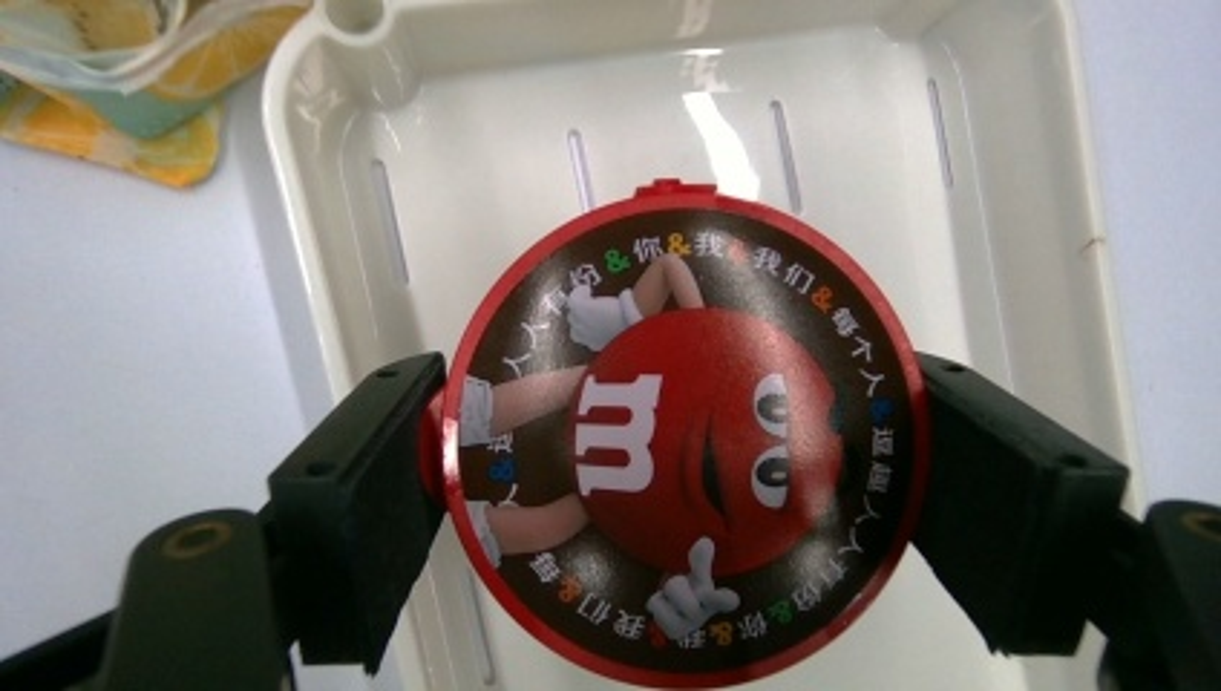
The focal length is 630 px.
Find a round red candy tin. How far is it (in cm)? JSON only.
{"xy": [689, 424], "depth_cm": 7.9}
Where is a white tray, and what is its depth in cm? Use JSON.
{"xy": [473, 119], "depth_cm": 17.5}
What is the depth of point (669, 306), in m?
0.08
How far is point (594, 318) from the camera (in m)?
0.08
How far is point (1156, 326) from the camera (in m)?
0.22
